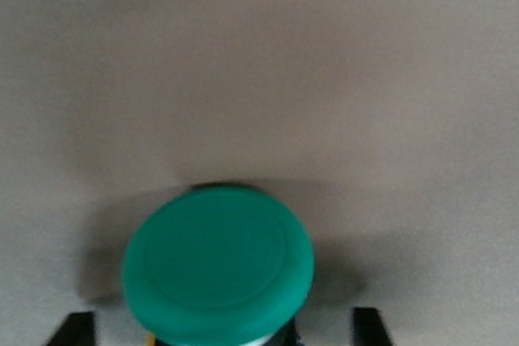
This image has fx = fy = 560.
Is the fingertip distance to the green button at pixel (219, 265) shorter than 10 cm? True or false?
true
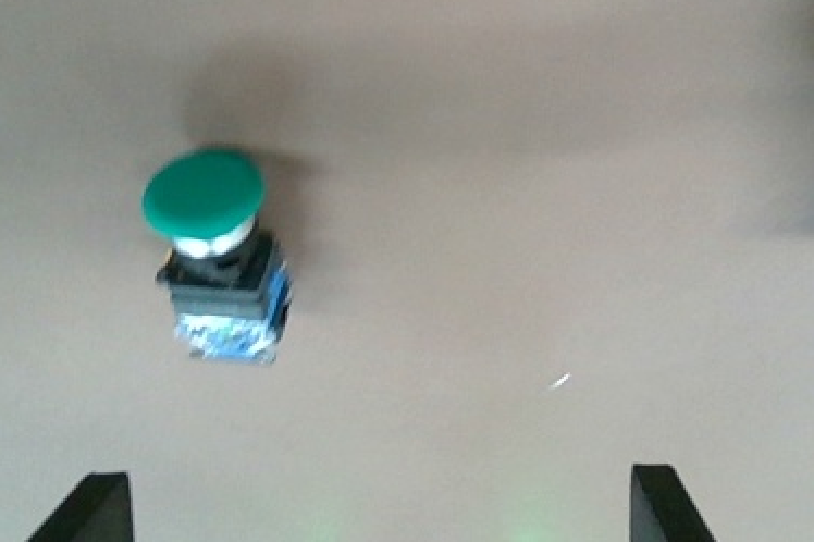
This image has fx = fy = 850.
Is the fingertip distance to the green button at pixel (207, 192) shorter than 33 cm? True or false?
true
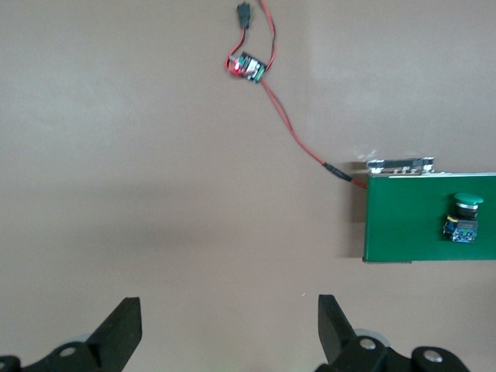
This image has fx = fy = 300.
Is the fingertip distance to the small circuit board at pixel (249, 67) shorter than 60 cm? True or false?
true
